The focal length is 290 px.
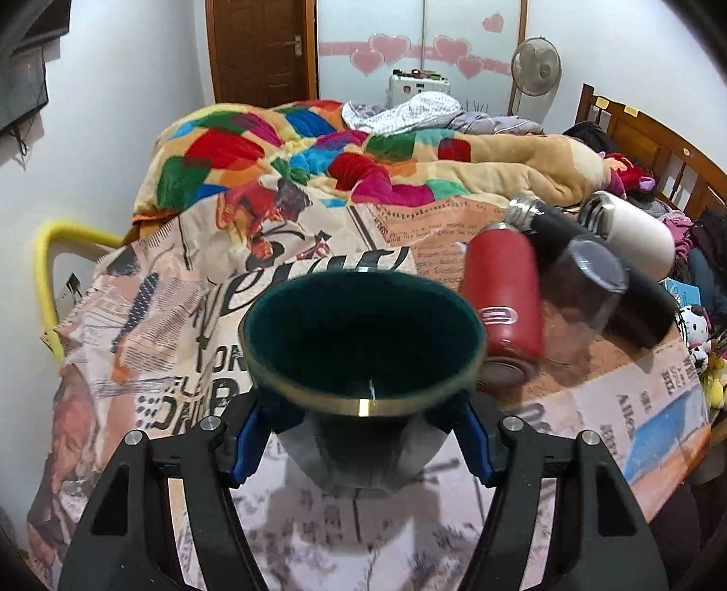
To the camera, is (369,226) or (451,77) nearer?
(369,226)

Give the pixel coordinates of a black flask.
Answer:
(641, 297)

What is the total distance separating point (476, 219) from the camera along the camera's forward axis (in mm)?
428

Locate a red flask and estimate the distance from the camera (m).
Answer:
[506, 301], 0.153 m

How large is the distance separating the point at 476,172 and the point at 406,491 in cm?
60.4

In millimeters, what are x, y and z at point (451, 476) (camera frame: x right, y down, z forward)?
(54, 111, 143)

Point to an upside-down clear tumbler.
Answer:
[585,292]

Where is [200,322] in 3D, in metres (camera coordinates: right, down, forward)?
(-0.188, 0.031, 0.291)

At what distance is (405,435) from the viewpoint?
65 millimetres

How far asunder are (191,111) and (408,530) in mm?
2631

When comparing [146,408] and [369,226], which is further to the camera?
[369,226]

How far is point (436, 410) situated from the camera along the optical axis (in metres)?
0.065

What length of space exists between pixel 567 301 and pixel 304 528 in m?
0.223

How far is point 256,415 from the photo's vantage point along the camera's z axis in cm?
8.1

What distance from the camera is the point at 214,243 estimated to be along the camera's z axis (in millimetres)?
403

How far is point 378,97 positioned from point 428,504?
2125 mm

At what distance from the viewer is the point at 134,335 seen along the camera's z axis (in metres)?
0.284

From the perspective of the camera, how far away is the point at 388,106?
1528 mm

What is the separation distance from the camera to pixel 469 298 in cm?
17.2

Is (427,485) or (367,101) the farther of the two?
(367,101)

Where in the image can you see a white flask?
(636, 236)
